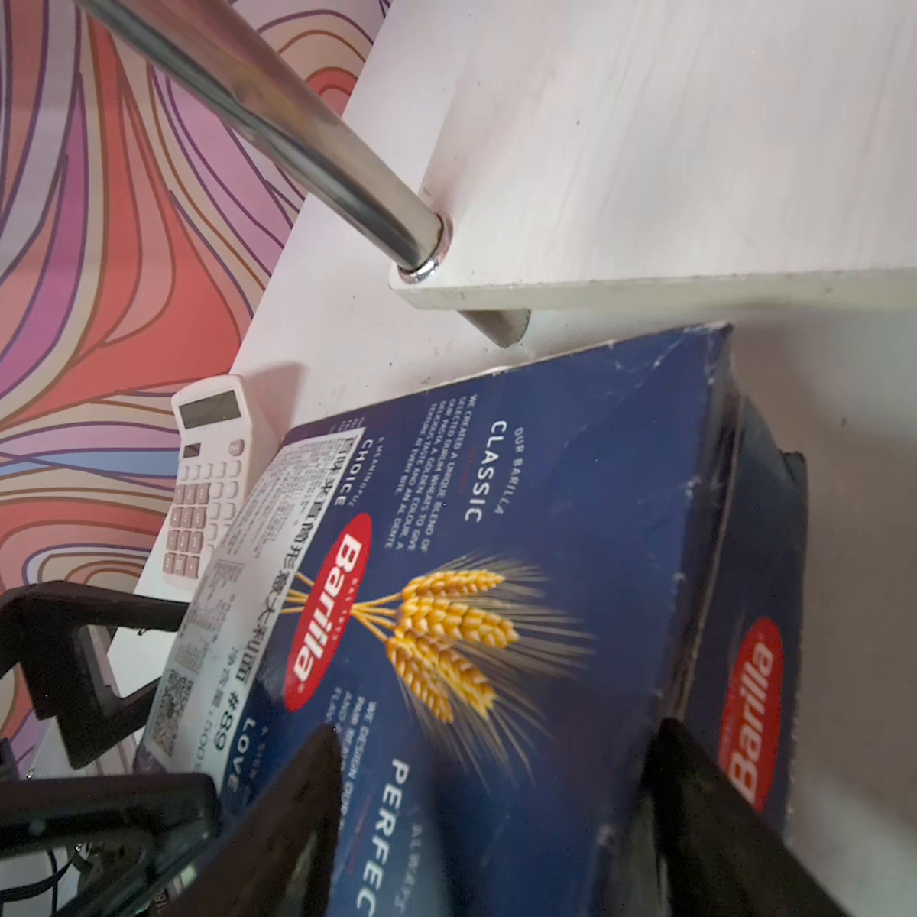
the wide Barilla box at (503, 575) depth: 11.8 cm
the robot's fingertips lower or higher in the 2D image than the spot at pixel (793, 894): higher
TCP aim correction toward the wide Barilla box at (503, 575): 0.2 cm right; 1.3 cm up
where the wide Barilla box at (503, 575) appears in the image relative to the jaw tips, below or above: above
